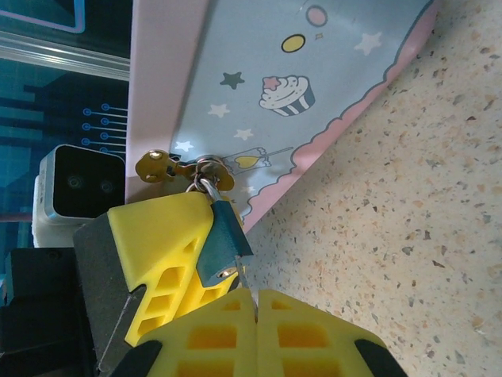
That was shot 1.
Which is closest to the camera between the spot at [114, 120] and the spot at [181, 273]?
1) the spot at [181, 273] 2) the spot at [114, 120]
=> 1) the spot at [181, 273]
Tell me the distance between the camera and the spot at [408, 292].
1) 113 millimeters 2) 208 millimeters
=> 1) 113 millimeters
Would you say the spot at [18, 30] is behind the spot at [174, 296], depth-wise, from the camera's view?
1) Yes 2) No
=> 1) Yes
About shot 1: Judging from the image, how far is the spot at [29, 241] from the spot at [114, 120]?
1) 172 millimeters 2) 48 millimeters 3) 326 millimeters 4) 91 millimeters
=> 3) 326 millimeters
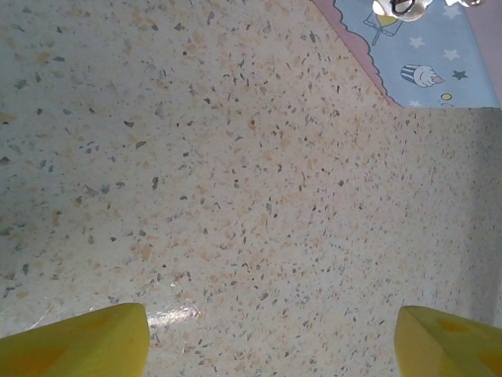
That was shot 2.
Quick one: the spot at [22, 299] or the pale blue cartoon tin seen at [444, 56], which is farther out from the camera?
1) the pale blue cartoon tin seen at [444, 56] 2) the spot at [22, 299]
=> 1) the pale blue cartoon tin seen at [444, 56]
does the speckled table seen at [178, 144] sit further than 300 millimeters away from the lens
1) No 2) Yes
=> 1) No
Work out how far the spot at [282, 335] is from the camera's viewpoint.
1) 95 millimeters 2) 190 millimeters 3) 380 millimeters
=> 2) 190 millimeters
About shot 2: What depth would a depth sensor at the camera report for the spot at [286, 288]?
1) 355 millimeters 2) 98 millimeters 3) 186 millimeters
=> 3) 186 millimeters
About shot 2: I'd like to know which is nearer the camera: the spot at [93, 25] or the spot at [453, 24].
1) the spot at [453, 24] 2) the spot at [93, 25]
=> 2) the spot at [93, 25]
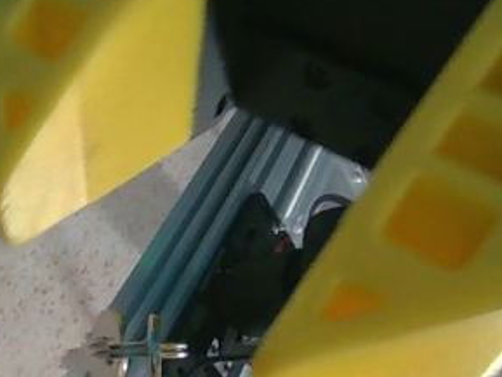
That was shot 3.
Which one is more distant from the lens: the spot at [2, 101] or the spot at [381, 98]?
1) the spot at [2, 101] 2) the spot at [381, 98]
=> 2) the spot at [381, 98]
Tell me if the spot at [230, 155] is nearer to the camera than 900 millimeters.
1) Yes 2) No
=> 1) Yes
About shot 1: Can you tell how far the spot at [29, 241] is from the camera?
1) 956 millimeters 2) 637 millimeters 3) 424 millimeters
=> 2) 637 millimeters
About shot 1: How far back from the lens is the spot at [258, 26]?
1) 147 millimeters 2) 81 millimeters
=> 2) 81 millimeters
